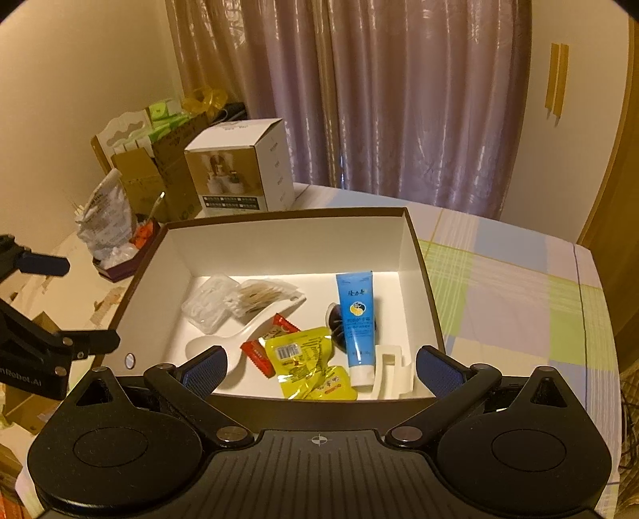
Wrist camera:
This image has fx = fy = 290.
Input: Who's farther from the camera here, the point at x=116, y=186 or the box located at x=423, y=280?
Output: point at x=116, y=186
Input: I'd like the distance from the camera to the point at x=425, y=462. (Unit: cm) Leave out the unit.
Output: 4.8
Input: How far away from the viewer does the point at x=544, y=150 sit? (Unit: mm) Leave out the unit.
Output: 659
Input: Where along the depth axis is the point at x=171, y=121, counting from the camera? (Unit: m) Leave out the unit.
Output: 1.012
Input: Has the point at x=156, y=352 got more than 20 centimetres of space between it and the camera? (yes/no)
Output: Yes.
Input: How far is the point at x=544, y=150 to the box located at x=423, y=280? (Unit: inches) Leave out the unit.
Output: 31.5
